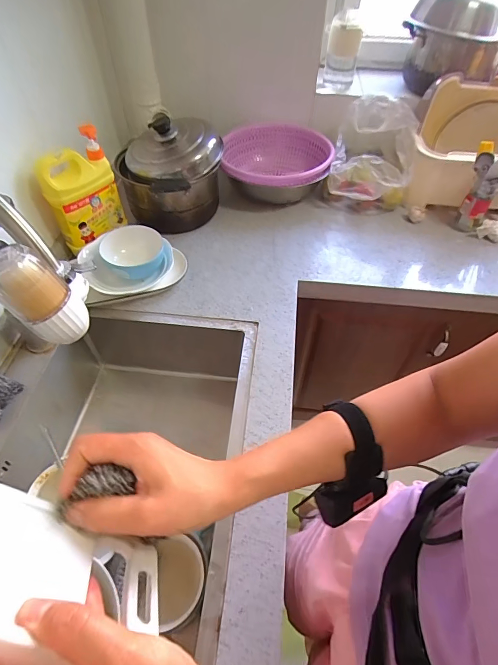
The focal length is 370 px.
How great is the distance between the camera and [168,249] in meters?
0.799

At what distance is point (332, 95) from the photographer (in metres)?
1.070

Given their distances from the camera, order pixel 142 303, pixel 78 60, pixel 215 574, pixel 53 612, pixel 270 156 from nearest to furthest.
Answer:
1. pixel 53 612
2. pixel 215 574
3. pixel 142 303
4. pixel 78 60
5. pixel 270 156

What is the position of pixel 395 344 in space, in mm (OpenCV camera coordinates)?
(419, 35, 1052)

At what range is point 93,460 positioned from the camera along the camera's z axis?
276 mm

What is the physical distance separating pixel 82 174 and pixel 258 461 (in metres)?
0.687

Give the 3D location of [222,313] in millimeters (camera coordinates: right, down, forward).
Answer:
(-53, -38, 747)

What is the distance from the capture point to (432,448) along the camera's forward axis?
345mm

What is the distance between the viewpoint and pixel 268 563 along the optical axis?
0.482 meters

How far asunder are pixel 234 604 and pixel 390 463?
28.5 cm

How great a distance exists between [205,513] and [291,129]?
1.076 m

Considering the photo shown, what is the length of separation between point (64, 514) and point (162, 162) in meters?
0.739

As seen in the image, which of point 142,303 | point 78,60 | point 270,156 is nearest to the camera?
point 142,303

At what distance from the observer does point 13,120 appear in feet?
2.872

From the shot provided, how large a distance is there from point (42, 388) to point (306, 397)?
82.9 centimetres

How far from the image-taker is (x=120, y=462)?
27.8cm

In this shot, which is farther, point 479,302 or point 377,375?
point 377,375

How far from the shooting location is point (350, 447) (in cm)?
31.8

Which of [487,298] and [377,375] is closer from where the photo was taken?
[487,298]

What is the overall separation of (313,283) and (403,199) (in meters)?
0.404

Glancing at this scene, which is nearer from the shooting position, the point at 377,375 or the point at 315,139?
the point at 315,139

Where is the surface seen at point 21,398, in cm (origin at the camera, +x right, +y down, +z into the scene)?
(-38.9, 11.3, 62.7)

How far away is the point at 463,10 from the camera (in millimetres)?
1011
